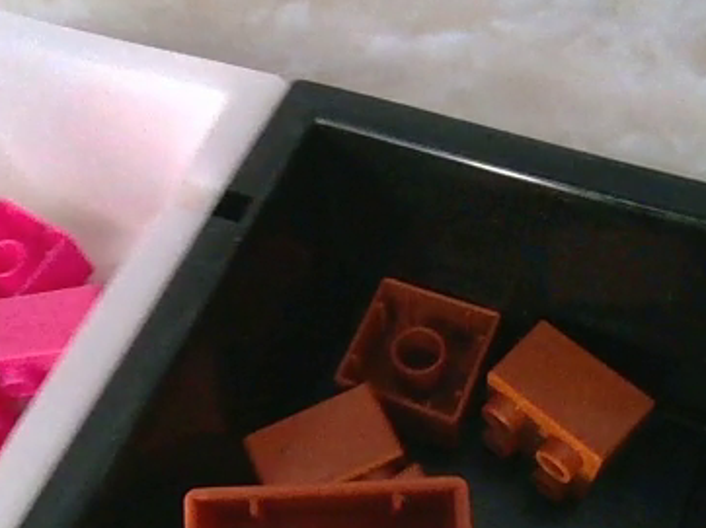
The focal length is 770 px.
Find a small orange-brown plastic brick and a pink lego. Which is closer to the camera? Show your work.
Small orange-brown plastic brick: at (420, 345), depth ≈ 19.3 cm
Pink lego: at (12, 254), depth ≈ 22.8 cm
Comparison: 19.3 < 22.8
Answer: small orange-brown plastic brick
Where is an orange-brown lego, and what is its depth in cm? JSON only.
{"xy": [342, 439], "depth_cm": 17.3}
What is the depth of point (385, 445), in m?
0.171
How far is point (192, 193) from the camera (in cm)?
15.5
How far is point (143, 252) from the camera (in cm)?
15.2
